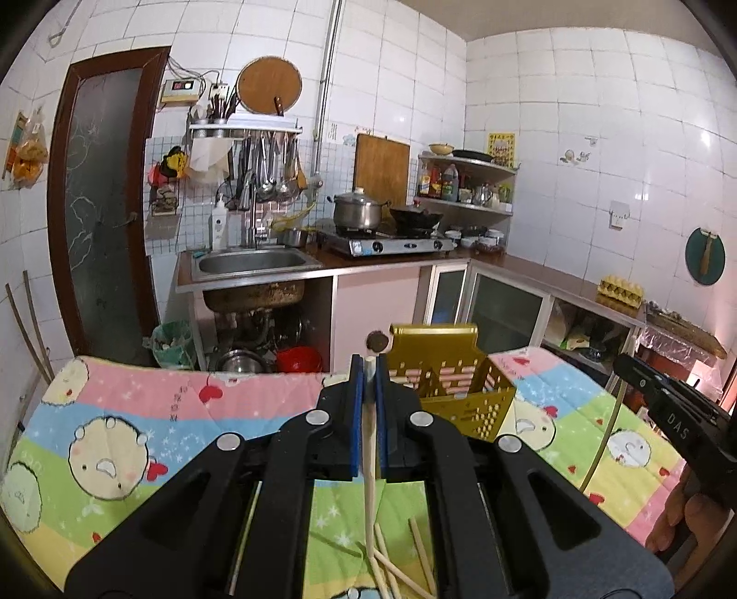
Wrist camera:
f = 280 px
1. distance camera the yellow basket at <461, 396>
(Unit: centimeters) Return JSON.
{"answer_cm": 25.5}
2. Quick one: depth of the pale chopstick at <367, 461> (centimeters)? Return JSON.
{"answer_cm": 10.6}
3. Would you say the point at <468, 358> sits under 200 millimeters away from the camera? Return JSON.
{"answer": false}
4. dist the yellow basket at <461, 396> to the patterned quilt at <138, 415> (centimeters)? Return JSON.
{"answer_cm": 43.1}
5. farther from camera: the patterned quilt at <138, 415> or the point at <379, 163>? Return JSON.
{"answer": "point at <379, 163>"}
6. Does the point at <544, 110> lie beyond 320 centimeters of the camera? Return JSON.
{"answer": false}
